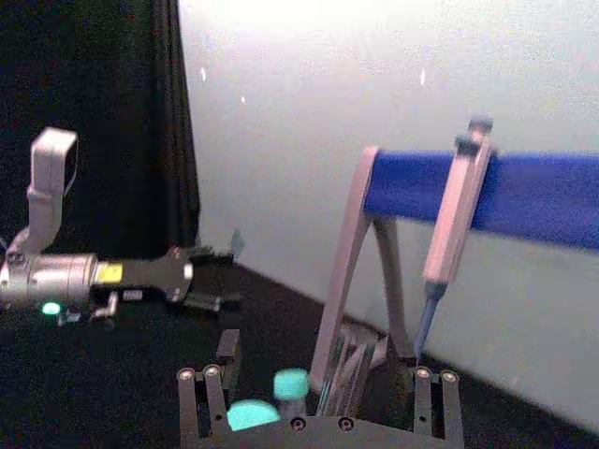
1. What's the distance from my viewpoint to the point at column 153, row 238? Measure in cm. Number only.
101.4
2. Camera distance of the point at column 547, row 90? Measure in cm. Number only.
36.2
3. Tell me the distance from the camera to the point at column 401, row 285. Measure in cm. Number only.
47.6
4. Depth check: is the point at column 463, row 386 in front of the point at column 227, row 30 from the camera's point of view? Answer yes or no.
yes
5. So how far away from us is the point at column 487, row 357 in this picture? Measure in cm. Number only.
44.0
